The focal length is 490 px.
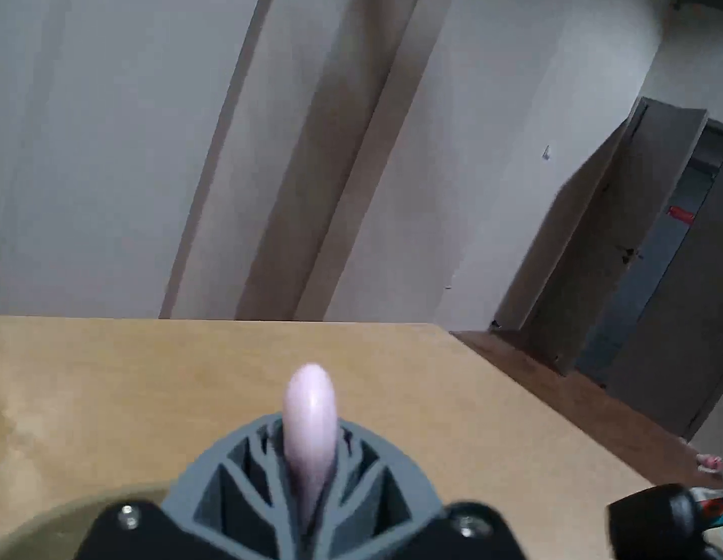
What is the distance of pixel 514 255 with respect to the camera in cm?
377.5

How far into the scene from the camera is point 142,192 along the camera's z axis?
1.605 m

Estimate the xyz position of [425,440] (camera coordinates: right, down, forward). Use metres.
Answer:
(0.073, 0.179, 0.541)

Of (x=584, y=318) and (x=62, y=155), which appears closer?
(x=62, y=155)

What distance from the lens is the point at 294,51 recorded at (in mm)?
1910

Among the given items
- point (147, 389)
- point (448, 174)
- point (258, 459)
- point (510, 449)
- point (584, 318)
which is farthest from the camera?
point (584, 318)

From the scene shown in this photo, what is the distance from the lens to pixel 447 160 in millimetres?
2549

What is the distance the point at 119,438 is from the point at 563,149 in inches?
146.56

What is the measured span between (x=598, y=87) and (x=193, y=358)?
379.7 centimetres

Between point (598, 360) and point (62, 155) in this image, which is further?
point (598, 360)

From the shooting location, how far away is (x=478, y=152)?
2.679 metres

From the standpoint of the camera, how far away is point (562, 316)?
13.584 feet

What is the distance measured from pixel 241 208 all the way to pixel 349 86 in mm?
739

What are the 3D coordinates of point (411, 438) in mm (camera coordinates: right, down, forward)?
(57, 175, 534)

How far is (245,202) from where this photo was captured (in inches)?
81.98

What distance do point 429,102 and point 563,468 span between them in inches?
77.34

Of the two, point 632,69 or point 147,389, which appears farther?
point 632,69

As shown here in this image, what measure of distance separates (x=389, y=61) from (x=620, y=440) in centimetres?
275.1

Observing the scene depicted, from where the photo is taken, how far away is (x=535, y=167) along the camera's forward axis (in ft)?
11.044

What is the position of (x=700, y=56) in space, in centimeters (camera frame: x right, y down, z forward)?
(277.5, -180.8, 368.7)

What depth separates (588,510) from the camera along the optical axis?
53.8cm

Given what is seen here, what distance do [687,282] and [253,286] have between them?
11.072 feet

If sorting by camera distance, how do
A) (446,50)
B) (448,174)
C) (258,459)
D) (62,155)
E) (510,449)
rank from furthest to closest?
(448,174)
(446,50)
(62,155)
(510,449)
(258,459)
